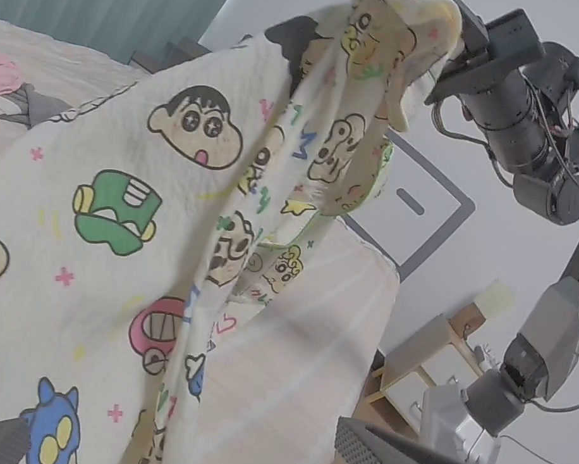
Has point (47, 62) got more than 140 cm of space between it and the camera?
No

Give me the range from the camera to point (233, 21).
About 178.8 cm

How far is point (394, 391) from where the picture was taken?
About 132.4 cm

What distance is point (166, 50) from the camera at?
About 179.2 cm

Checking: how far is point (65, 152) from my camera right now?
About 13.3 cm

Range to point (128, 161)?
About 14.5 cm

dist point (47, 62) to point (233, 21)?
About 141.9 cm

